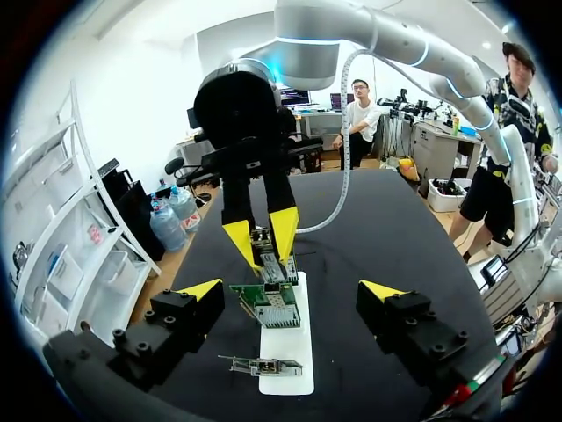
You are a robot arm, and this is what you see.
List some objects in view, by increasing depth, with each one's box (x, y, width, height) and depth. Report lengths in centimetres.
- green circuit board: [230, 282, 70, 46]; 19.2 cm
- clear plastic water jug: [150, 202, 37, 50]; 134.3 cm
- clear plastic water jug: [168, 186, 33, 47]; 151.2 cm
- computer monitor: [330, 93, 25, 18]; 218.4 cm
- computer monitor: [187, 108, 13, 21]; 235.2 cm

